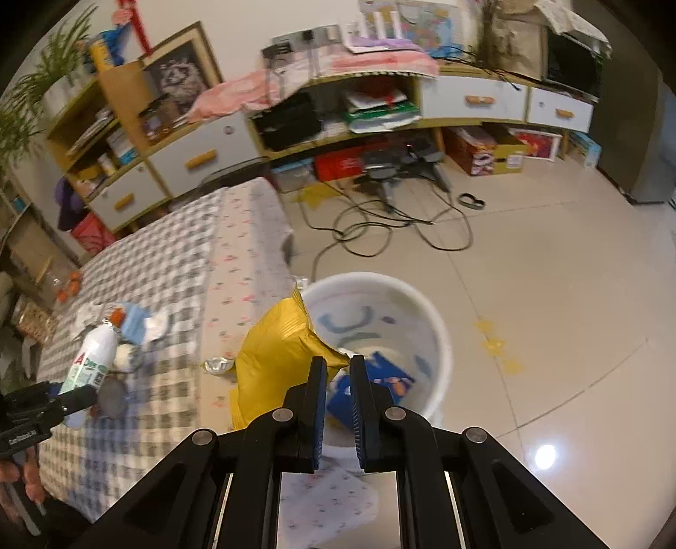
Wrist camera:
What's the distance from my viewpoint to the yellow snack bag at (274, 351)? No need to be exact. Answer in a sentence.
The yellow snack bag at (274, 351) is at a depth of 13 cm.
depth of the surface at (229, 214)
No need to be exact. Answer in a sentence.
Looking through the camera, the surface at (229, 214) is about 41 cm away.
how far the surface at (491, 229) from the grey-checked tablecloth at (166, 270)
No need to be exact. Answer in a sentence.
distance from the surface at (491, 229) to the grey-checked tablecloth at (166, 270) is roughly 81 cm
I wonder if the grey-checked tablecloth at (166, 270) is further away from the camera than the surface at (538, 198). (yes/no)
No
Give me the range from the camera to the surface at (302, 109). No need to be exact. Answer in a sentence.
From the look of it, the surface at (302, 109) is 70 cm from the camera.
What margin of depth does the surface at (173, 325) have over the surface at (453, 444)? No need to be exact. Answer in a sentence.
The depth of the surface at (173, 325) exceeds that of the surface at (453, 444) by 22 cm.
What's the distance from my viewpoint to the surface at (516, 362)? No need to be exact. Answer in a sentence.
The distance between the camera and the surface at (516, 362) comes out to 45 cm.
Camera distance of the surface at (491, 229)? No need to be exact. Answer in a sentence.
From where the picture was taken, the surface at (491, 229) is about 68 cm away.
